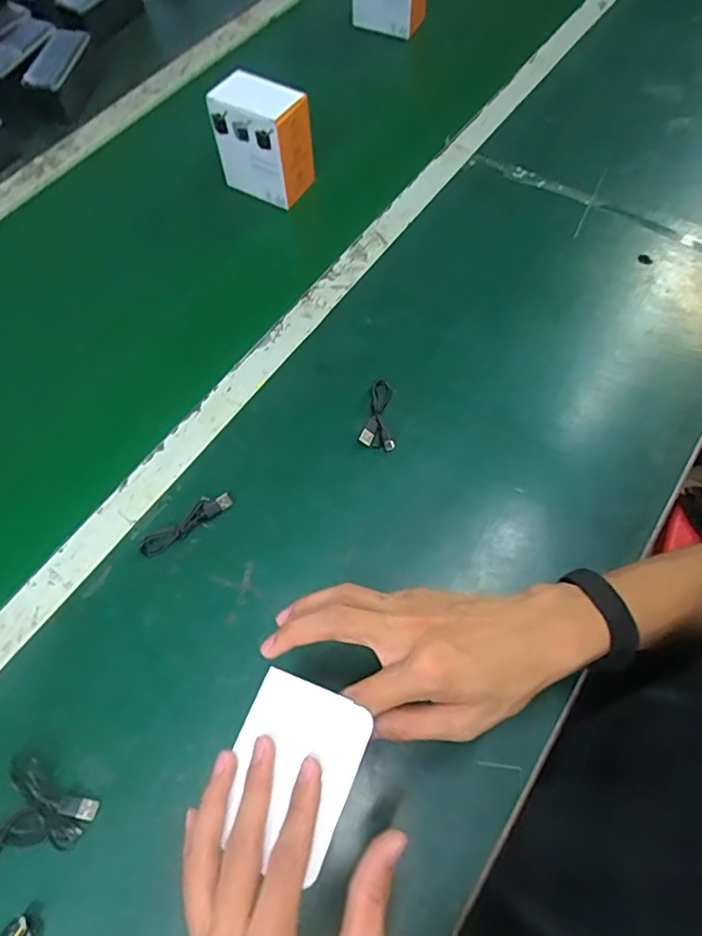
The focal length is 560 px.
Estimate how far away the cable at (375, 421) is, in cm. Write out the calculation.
Edge pixels: (385, 381), (368, 448)
Real span ≈ 7.0 cm
Span in pixels = √((385 - 368)² + (448 - 381)²) = 69 px
Distance = focal length · real span / span in pixels = 560 · 7.0 / 69 = 56.8 cm
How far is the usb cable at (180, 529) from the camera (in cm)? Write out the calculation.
Edge pixels: (141, 553), (229, 494)
Real span ≈ 9.8 cm
Span in pixels = √((229 - 141)² + (553 - 494)²) = 106 px
Distance = focal length · real span / span in pixels = 560 · 9.8 / 106 = 51.8 cm
